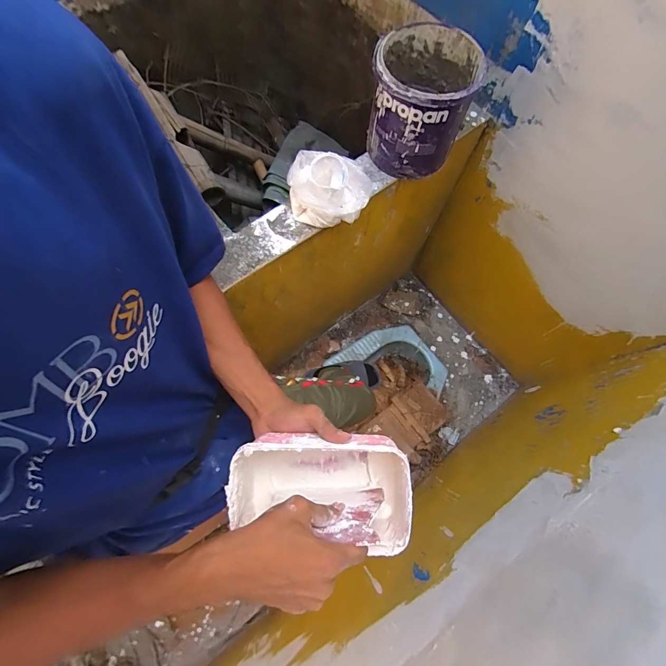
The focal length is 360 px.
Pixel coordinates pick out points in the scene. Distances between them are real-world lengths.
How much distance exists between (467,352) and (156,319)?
4.196 feet

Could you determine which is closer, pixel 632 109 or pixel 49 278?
pixel 49 278

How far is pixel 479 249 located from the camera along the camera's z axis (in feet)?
3.60

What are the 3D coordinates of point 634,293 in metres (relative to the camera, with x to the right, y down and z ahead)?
(0.672, -0.089, 0.799)

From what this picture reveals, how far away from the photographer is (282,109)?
1.42m

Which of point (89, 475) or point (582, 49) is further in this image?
point (582, 49)

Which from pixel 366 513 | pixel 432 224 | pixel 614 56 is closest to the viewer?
pixel 366 513

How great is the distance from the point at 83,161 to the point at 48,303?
0.09m

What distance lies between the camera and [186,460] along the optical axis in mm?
471

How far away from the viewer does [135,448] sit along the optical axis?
35.2 centimetres

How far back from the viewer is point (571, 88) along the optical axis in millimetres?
673

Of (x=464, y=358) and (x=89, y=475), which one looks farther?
(x=464, y=358)

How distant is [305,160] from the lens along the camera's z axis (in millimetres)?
702

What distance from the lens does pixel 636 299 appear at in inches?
31.61

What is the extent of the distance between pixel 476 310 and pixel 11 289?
130.0 centimetres

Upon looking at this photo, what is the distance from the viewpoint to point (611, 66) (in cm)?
61.5

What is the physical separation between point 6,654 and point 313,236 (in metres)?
0.64

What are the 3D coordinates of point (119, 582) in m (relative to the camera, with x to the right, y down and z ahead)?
(-0.169, 0.197, 0.283)

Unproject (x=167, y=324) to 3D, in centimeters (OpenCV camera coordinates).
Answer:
(-15.9, -0.8, 34.5)

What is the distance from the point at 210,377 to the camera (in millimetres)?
480

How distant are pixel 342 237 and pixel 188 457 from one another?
55.1 centimetres

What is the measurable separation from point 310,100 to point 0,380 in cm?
139.6

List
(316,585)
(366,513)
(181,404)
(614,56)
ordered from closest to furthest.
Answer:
(316,585)
(366,513)
(181,404)
(614,56)
